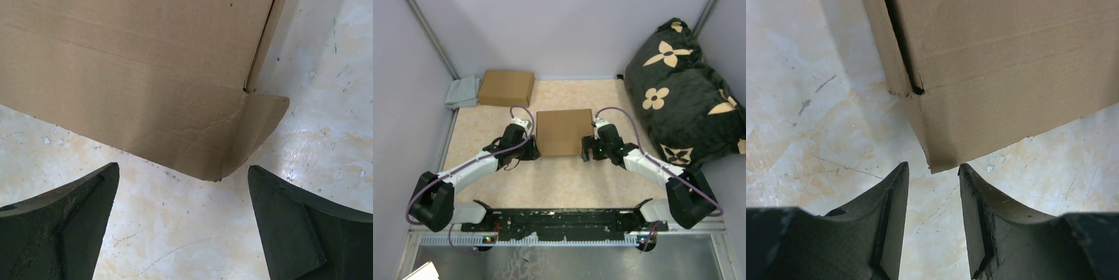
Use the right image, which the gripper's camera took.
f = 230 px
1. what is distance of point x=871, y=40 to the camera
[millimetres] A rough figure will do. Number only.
174
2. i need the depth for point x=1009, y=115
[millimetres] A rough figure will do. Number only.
151
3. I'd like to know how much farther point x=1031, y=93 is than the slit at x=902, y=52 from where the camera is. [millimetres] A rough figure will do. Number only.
31
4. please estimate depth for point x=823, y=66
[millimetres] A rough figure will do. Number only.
166
